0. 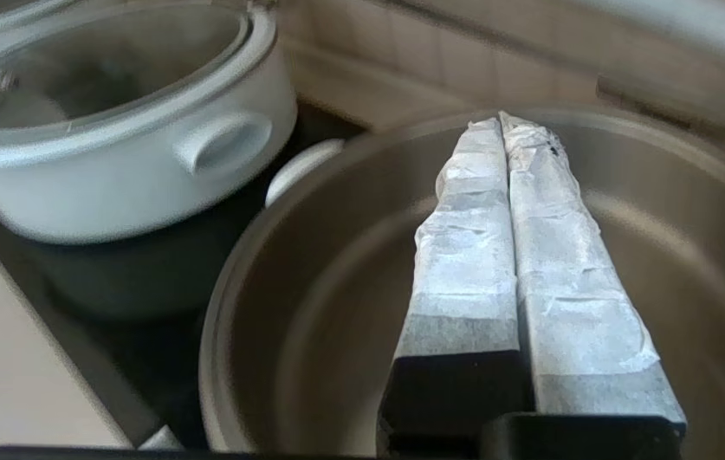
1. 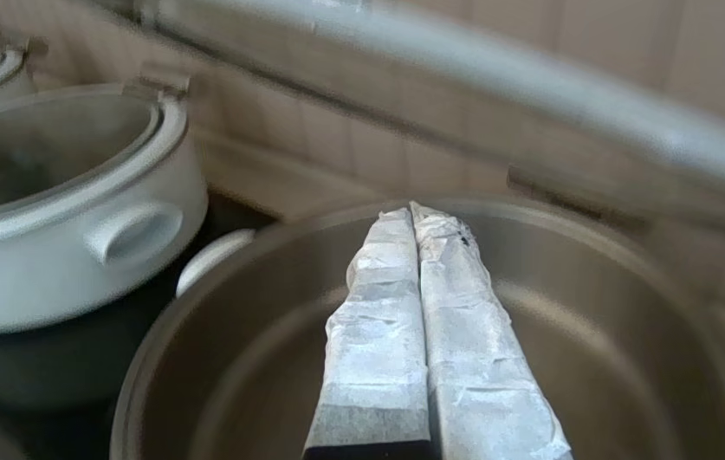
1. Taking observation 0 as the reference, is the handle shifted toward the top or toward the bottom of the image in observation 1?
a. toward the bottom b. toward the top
a.
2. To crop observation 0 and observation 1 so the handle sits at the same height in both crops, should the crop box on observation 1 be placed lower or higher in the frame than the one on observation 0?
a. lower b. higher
a.
